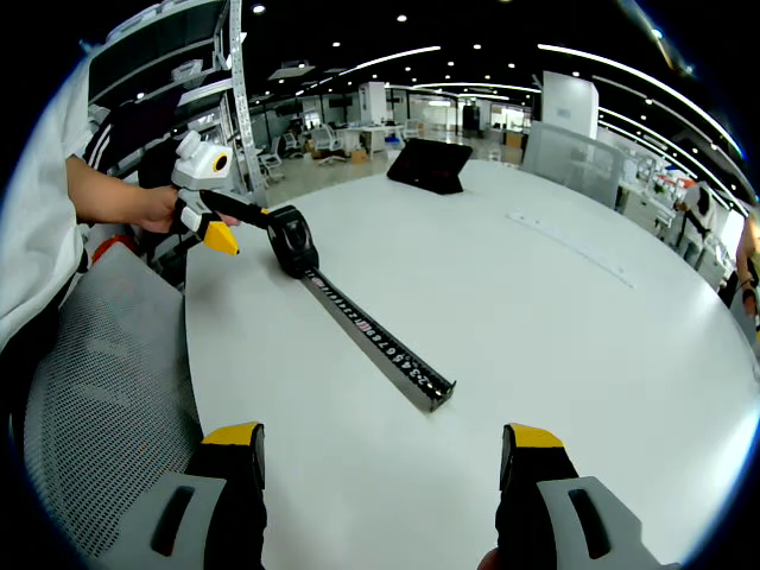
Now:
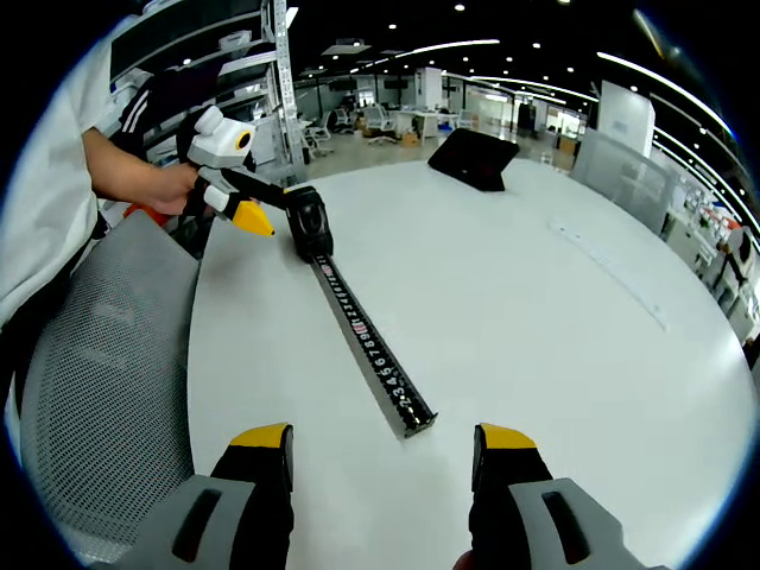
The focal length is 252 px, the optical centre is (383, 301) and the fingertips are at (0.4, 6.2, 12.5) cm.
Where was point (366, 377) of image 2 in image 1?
[380, 366]
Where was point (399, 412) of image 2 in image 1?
[421, 389]
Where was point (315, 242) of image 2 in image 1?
[301, 258]
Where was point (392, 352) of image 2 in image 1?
[399, 340]
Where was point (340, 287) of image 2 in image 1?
[335, 295]
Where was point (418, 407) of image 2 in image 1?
[436, 382]
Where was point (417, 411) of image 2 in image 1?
[436, 385]
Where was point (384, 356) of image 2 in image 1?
[393, 346]
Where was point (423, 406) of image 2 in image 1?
[441, 380]
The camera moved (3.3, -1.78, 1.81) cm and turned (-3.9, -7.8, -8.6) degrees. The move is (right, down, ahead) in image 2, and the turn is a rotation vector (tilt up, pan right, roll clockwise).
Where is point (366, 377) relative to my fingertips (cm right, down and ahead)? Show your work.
In image 1: (380, 366)
Lens distortion: small
With the camera's turn undone = (380, 366) rotated by (3.9, 7.8, 8.6) degrees = (406, 350)
Shift in x = 406 - 366 = 40 px
Pixels from centre = 406 - 383 = 23 px
Depth = (focal length * move right - pixels from centre * move ahead) / shift = (252 * 3.3 - 23 * 1.81) / 40 = (831.6 - 41.63) / 40 = 789.97 / 40 = 19.7 cm
Right of the camera: about -1.4 cm
Down from the camera: about 6.2 cm
From the fingertips = (right, down, depth) - fingertips = (-1.4, 6.2, 19.7) - (0.4, 6.2, 12.5) = (-1.8, 0.0, 7.2) cm
Between the fingers? no
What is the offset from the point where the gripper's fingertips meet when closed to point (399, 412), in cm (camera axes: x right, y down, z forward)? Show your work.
In image 1: (421, 389)
Lens distortion: small
With the camera's turn undone = (421, 389) rotated by (3.9, 7.8, 8.6) degrees = (443, 380)
Shift in x = 443 - 399 = 44 px
Pixels from centre = 443 - 383 = 60 px
Depth = (focal length * move right - pixels from centre * move ahead) / shift = (252 * 3.3 - 60 * 1.81) / 44 = (831.6 - 108.6) / 44 = 723 / 44 = 16.4 cm
Right of the camera: about 1.2 cm
Down from the camera: about 7.8 cm
From the fingertips = (right, down, depth) - fingertips = (1.2, 7.8, 16.4) - (0.4, 6.2, 12.5) = (0.8, 1.6, 3.9) cm
Between the fingers? no
